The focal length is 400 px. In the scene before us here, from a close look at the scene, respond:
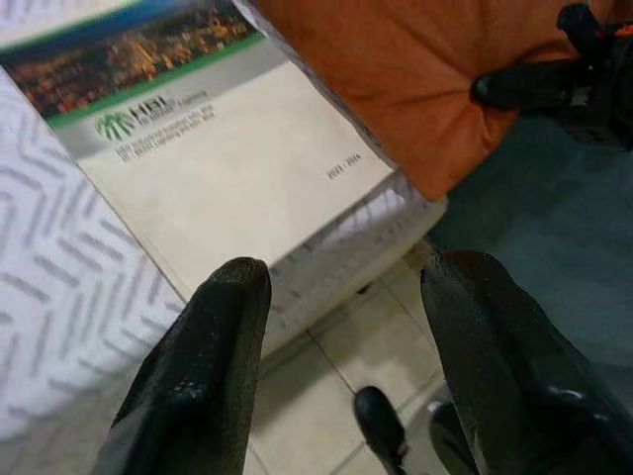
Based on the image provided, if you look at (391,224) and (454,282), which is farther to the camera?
(391,224)

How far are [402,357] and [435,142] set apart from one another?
22.10 inches

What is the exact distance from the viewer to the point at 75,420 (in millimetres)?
247

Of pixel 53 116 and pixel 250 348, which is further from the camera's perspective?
pixel 53 116

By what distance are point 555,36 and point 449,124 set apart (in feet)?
0.27

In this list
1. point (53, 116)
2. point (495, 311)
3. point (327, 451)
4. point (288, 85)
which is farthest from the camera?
point (327, 451)

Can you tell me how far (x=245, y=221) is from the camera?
0.921ft

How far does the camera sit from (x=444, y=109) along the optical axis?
0.29 m

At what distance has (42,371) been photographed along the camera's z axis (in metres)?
0.22

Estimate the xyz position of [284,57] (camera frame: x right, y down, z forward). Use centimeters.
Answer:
(-3.2, -16.3, 35.5)

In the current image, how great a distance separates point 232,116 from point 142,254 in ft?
0.43

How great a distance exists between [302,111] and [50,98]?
0.19 meters

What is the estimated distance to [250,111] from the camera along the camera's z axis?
1.054 feet

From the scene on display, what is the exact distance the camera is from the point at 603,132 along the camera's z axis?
9.44 inches

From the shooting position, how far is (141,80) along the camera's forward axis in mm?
310

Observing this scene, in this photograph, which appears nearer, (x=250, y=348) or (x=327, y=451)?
(x=250, y=348)

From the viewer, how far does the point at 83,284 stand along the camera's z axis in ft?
0.79

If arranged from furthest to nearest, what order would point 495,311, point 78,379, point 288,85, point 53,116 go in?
point 288,85 → point 53,116 → point 78,379 → point 495,311

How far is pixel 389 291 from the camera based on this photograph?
0.82 meters

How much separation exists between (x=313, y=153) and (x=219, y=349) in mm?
270

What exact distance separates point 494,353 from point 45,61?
1.210ft

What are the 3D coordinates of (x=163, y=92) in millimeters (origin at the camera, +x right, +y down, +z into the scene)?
(-123, -115, 309)

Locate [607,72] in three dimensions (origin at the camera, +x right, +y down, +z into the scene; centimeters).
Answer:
(16.1, -9.3, 21.9)
